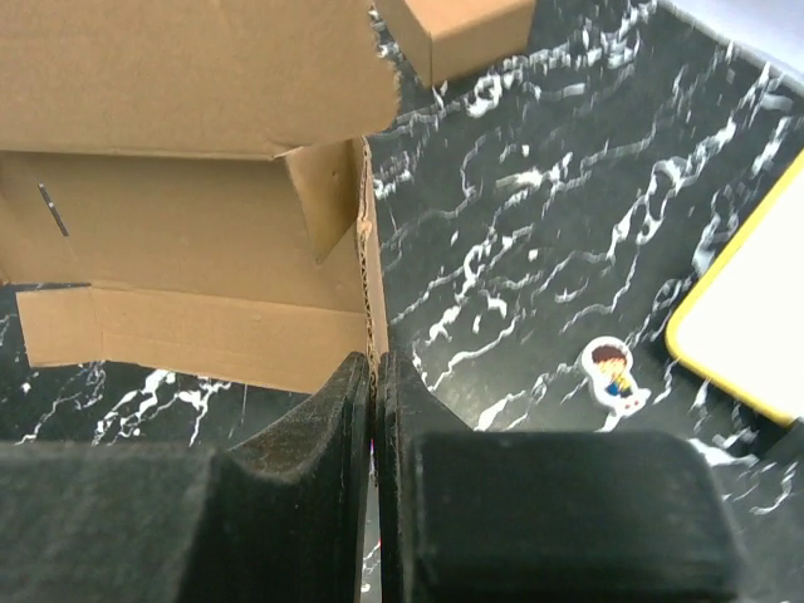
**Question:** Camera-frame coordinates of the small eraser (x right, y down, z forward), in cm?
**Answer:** (13.3, 3.6, 32.1)

